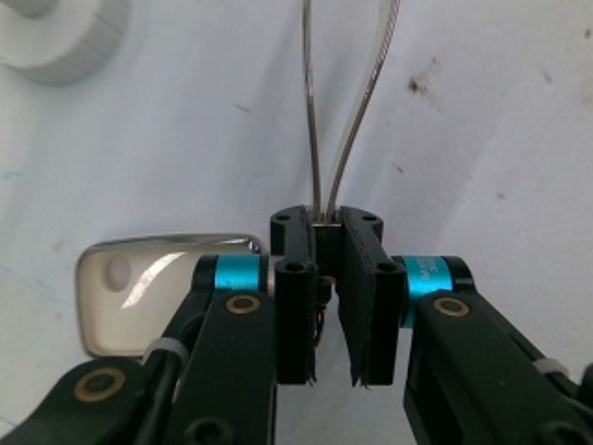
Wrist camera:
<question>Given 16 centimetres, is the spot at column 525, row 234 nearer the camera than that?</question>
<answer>Yep</answer>
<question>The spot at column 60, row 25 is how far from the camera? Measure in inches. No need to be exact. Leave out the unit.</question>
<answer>5</answer>
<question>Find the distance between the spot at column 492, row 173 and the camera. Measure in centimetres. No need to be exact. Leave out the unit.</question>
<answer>13</answer>
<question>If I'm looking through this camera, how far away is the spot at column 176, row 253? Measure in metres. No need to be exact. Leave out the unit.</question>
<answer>0.14</answer>
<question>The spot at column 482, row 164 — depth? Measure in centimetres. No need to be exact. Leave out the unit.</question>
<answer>13</answer>
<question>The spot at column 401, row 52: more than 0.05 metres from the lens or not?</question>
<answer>Yep</answer>
